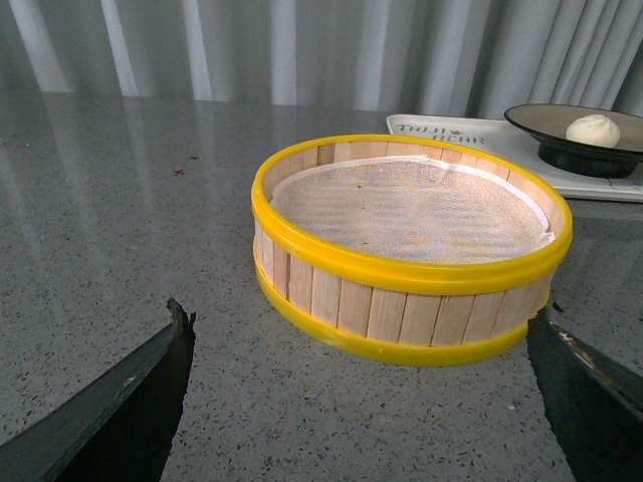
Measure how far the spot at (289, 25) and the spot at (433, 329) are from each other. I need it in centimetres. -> 61.3 centimetres
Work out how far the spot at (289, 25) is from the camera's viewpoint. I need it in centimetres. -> 65.7 centimetres
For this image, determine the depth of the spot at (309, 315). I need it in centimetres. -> 23.9 centimetres
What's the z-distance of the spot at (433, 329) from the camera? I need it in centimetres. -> 21.6 centimetres
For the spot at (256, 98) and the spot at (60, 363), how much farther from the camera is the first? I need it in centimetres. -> 53.1 centimetres
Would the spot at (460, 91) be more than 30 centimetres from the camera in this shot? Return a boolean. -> True
